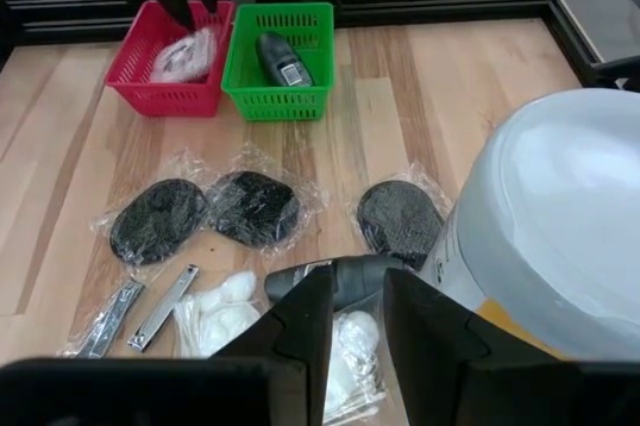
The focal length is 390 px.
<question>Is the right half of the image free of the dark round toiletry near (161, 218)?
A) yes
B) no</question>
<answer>A) yes</answer>
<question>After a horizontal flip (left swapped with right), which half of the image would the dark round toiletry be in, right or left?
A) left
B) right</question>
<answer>B) right</answer>
